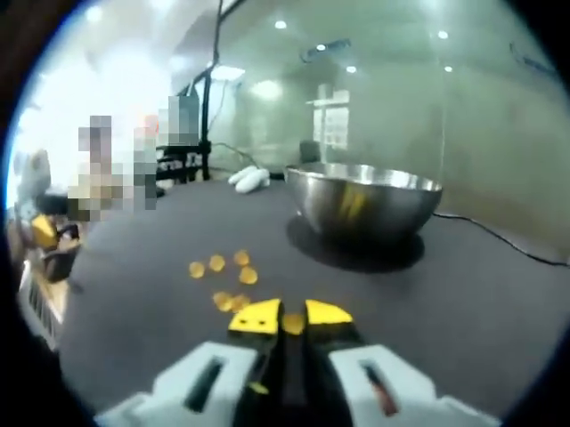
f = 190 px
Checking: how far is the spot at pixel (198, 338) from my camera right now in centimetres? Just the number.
9.5
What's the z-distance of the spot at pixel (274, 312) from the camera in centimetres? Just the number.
9.0
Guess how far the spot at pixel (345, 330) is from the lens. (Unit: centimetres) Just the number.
7.1
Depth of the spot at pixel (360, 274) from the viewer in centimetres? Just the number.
17.2
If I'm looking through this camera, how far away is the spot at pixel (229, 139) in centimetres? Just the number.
110.8
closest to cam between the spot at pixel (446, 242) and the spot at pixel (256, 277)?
spot at pixel (256, 277)
